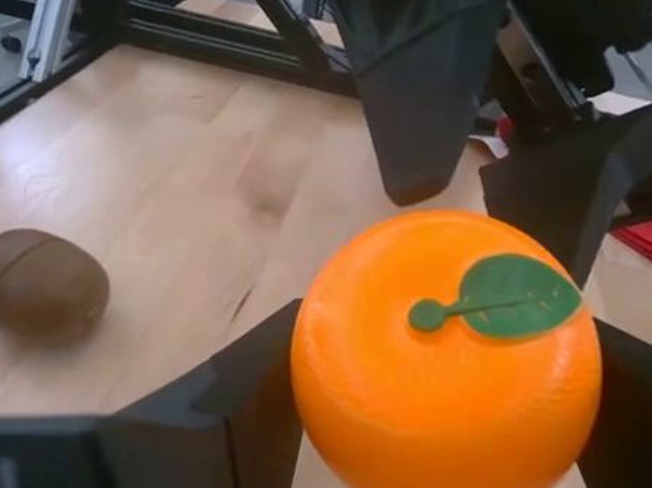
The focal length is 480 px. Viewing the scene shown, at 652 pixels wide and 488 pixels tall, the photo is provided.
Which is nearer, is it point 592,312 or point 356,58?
point 356,58

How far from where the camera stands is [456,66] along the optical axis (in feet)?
0.336

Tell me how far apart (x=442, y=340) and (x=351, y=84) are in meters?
0.455

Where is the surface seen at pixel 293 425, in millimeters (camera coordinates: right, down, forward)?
(-6, 34, 90)

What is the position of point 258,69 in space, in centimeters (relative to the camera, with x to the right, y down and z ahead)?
(-6.8, -17.9, 50.0)

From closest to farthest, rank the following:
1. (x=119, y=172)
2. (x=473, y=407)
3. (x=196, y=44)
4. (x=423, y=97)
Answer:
(x=473, y=407)
(x=423, y=97)
(x=119, y=172)
(x=196, y=44)

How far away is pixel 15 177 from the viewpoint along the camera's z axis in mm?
348

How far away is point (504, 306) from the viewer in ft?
0.222

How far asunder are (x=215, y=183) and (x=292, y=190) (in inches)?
2.25

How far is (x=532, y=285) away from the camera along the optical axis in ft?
0.227

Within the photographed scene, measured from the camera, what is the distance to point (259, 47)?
0.504m

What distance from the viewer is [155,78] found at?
1.542ft

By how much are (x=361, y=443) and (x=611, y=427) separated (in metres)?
0.039

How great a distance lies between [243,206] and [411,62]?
0.844 feet

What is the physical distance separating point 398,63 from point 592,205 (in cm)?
6.5

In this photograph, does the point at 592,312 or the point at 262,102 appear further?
the point at 262,102

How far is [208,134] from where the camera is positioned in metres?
0.415

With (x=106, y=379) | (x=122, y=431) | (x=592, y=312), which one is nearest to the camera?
(x=122, y=431)

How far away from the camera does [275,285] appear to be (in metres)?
0.305

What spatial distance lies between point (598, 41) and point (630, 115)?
1.06 inches

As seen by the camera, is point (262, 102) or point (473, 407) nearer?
point (473, 407)

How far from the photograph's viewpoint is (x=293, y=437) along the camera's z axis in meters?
0.090

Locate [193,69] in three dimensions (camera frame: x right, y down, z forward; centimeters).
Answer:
(-13.2, -17.6, 49.5)
